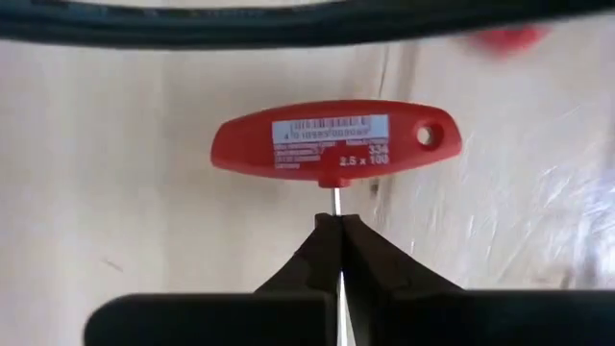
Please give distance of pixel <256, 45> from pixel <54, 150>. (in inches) 3.6in
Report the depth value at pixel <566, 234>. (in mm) 131mm
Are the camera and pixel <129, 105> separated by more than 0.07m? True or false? true
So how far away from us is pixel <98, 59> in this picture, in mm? 116mm
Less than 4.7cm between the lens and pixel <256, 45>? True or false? false
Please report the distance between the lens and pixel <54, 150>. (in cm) 12.3cm
